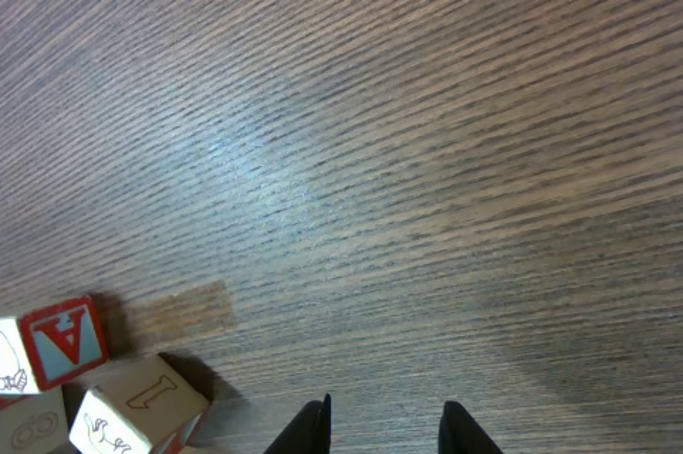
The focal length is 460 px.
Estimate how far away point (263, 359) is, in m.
0.161
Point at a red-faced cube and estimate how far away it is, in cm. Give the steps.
Position in the image: (37, 348)
Endpoints: (31, 312), (48, 389)
Span in pixels = sqrt((48 - 31)**2 + (389 - 312)**2) = 79 px
Actual span ~ 2.9 cm
Depth = focal length * actual span / span in pixels = 460 * 2.9 / 79 = 16.9 cm
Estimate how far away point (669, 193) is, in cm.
10.7
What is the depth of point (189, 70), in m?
0.145
